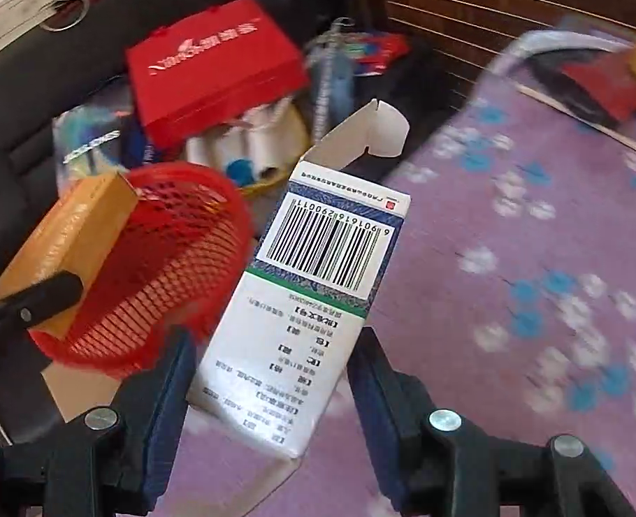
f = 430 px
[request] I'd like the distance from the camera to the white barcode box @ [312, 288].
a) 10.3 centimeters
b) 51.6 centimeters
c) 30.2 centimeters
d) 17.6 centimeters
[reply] a)
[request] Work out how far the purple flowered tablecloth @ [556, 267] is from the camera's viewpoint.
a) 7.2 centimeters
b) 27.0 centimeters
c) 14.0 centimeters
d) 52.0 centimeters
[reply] b)
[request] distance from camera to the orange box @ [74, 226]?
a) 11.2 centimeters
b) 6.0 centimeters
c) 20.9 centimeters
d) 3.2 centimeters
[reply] c)
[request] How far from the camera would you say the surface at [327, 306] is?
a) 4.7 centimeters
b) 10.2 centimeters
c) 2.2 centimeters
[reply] b)
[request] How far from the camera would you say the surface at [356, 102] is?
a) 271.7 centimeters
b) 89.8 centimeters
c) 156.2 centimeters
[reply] b)
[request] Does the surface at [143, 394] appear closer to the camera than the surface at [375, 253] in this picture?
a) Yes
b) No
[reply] a)
